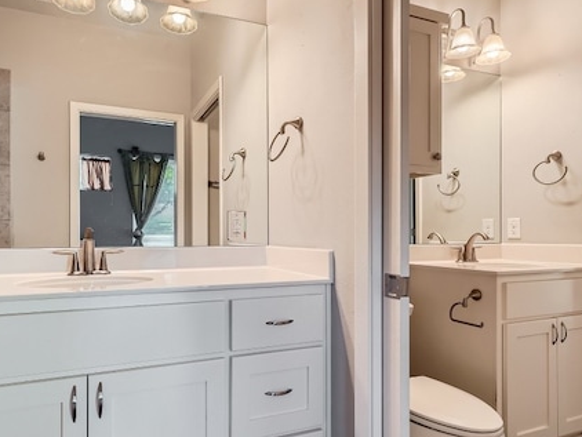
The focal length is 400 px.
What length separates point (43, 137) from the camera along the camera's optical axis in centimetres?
141

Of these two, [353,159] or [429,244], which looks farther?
[429,244]

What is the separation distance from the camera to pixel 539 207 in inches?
94.2

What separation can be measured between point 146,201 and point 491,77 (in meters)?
2.24

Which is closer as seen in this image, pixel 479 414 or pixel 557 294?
pixel 479 414

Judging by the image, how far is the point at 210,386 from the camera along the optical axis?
1.10m

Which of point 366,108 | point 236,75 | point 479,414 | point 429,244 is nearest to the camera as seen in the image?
point 366,108

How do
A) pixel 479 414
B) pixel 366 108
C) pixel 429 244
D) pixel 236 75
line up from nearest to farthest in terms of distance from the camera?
pixel 366 108 < pixel 479 414 < pixel 236 75 < pixel 429 244

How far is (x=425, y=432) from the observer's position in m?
1.37

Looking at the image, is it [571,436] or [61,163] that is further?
[571,436]

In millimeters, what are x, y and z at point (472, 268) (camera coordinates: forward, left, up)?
(1877, -802, -226)

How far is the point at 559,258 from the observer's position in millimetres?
2277

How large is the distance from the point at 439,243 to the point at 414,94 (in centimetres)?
88

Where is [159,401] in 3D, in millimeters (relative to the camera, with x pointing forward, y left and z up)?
(1032, 361, -499)

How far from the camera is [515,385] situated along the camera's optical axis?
5.76 feet

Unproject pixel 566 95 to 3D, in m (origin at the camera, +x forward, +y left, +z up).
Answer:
(2.31, -1.45, 0.65)

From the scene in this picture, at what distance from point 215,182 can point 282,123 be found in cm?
38

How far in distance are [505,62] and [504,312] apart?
166cm

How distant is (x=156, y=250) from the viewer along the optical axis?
1.56 meters

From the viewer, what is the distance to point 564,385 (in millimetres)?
1927

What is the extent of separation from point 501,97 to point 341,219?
1915 millimetres

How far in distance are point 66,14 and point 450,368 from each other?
2219 millimetres

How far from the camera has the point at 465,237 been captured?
2.44m
